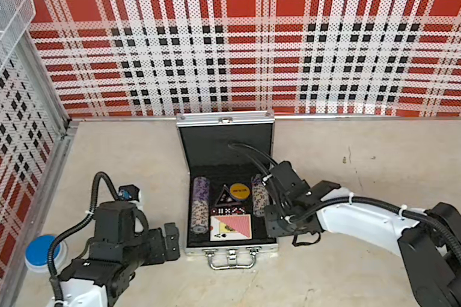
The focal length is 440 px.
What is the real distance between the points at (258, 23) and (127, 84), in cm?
39.6
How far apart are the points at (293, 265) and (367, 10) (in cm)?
61.2
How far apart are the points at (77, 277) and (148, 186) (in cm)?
50.8
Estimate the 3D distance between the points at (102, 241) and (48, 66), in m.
0.664
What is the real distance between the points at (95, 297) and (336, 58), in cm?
83.6
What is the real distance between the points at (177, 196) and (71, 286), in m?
0.489
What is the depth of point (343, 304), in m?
0.901
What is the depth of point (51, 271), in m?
0.654
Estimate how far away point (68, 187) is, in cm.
111.4
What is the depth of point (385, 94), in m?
1.235
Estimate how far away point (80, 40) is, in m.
1.072
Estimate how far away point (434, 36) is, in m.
1.077
